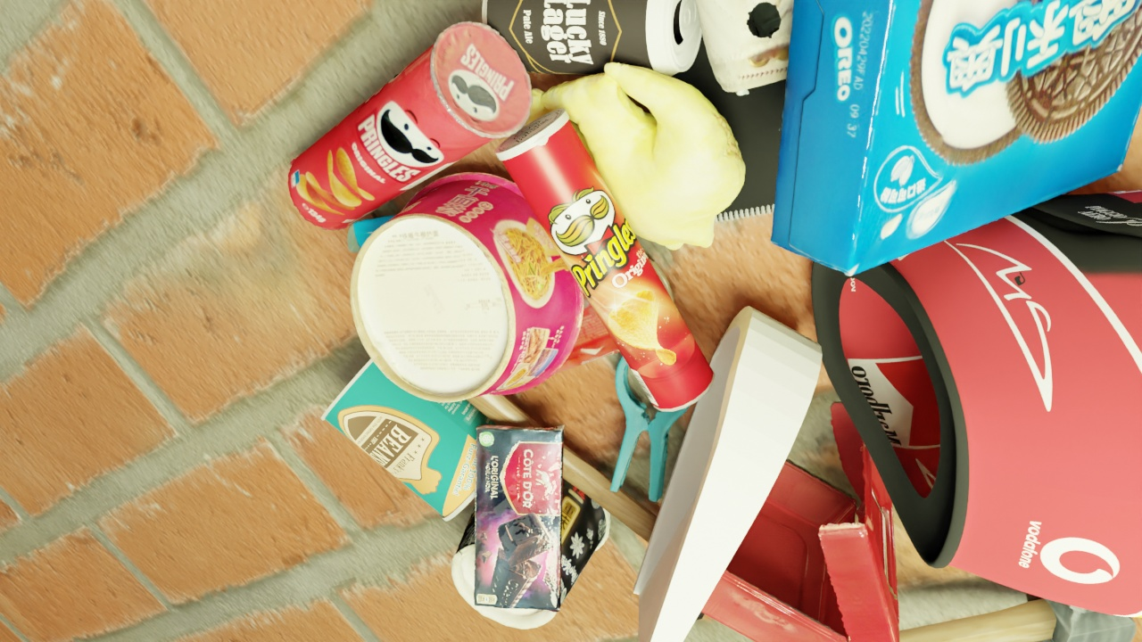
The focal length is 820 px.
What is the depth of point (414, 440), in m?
0.693
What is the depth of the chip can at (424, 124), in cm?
58.1
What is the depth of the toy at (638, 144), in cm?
55.3
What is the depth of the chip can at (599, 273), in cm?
54.9
